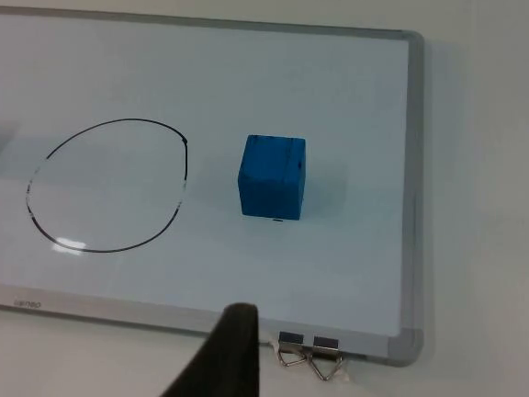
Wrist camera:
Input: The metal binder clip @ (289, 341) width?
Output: Roughly 1.8 centimetres.
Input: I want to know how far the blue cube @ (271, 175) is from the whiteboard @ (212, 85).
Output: Approximately 19.7 centimetres.
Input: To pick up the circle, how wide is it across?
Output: That'd be about 14.2 centimetres.
